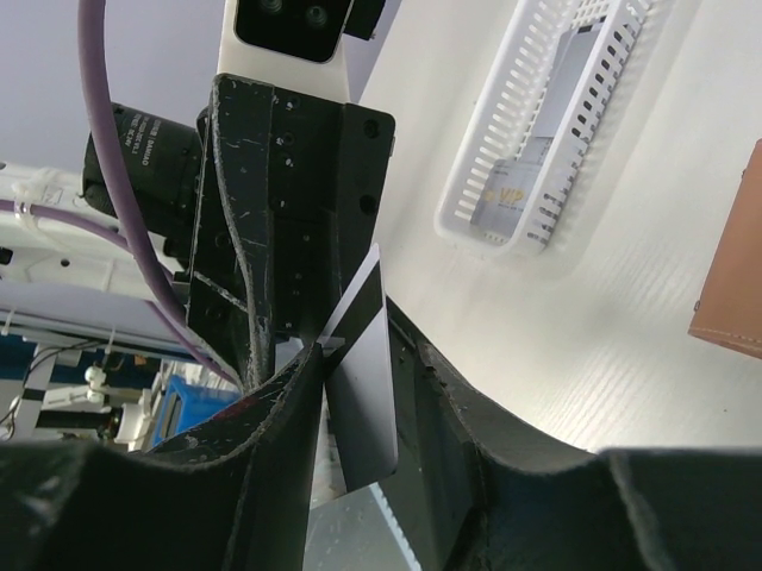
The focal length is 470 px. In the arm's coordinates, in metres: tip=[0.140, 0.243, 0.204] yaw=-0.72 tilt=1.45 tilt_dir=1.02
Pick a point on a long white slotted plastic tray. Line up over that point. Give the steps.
Long white slotted plastic tray: pixel (508, 104)
Where the gripper would land: (669, 425)
Gap right in the image: about -0.040 m
Gap up in the image: about 0.271 m
Image right, in the arm's axes = (cos(yaw), sin(yaw)) = (cos(-0.72), sin(-0.72)) = (0.752, -0.659)
Image up, in the arm's axes = (-sin(yaw), cos(yaw)) = (0.659, 0.752)
Move = gap right * image right + gap up * image up = -0.040 * (0.752, -0.659) + 0.271 * (0.659, 0.752) = (0.149, 0.230) m
New position = tip + move = (0.140, 0.243) + (0.149, 0.230) = (0.289, 0.473) m
Distance to move = sqrt(0.149^2 + 0.230^2) = 0.274 m
Lined up already (within 0.02 m)? 0.274 >= 0.02, so no
